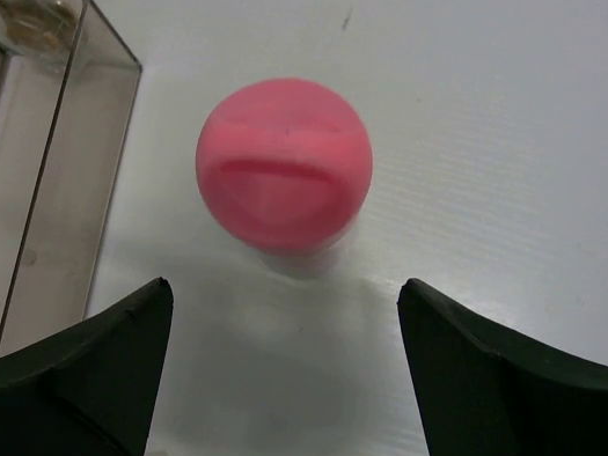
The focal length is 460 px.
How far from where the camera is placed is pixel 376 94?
0.230 meters

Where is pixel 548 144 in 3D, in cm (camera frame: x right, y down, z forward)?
(11.9, -4.1, 22.3)

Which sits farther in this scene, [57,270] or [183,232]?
[183,232]

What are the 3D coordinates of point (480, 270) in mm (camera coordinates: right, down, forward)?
(83, 20, 216)

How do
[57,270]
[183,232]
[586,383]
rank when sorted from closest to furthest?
[586,383] → [57,270] → [183,232]

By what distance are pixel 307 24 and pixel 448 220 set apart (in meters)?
0.124

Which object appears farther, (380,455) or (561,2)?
(561,2)

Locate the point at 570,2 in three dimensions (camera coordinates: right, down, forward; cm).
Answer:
(13.6, -11.5, 23.3)

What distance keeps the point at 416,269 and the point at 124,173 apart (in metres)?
0.153

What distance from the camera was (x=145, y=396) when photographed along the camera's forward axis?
12.1cm

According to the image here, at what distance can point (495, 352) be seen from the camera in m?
0.087

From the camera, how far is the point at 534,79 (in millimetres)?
228

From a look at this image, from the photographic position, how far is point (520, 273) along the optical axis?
0.706ft

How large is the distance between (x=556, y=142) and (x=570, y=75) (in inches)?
1.41

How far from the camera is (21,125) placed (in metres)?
0.236

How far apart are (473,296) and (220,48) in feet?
0.586

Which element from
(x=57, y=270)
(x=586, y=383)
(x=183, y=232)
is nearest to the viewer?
(x=586, y=383)

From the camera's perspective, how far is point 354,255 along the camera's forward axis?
220 mm

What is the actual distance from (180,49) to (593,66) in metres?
0.211

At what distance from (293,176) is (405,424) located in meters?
0.155

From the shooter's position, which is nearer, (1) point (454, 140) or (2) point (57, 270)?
(2) point (57, 270)

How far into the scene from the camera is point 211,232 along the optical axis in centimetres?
22.4

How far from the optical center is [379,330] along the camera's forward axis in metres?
0.214
